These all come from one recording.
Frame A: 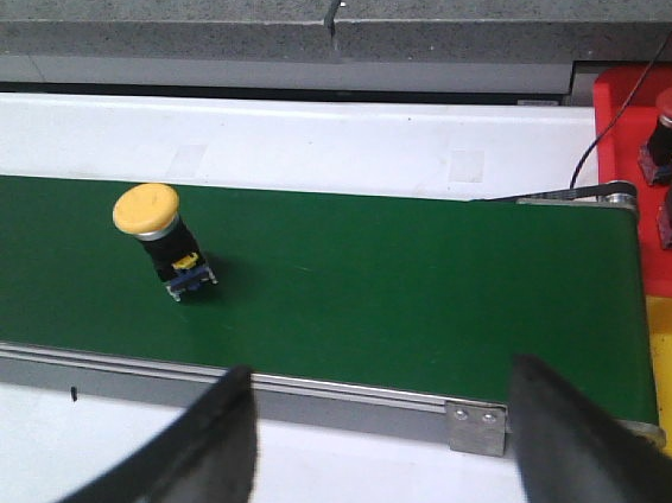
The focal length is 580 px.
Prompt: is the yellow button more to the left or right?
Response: Left

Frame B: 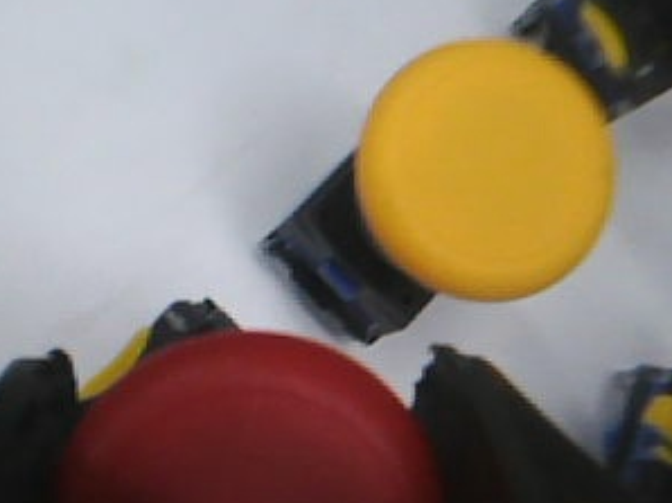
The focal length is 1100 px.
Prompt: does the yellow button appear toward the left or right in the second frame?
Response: Right

